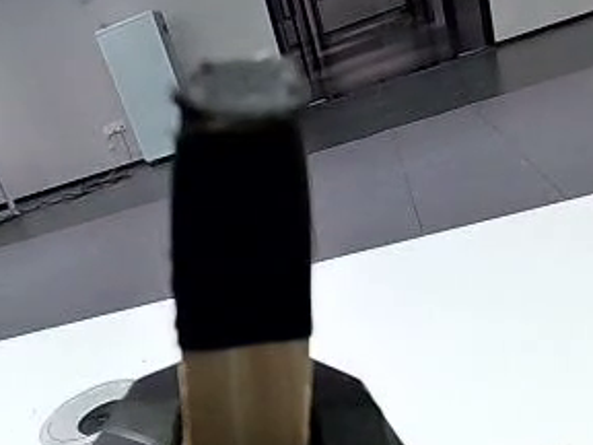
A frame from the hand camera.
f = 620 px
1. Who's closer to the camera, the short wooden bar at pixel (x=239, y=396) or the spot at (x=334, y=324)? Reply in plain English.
the short wooden bar at pixel (x=239, y=396)
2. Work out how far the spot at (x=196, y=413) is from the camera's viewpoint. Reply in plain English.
It's roughly 6.2 centimeters from the lens.
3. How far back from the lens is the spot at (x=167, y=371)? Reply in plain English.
The spot at (x=167, y=371) sits about 8.1 centimeters away.
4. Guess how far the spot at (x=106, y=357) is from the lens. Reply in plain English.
It's roughly 36.9 centimeters from the lens.
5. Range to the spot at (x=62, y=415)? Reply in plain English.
Somewhere near 31.5 centimeters.
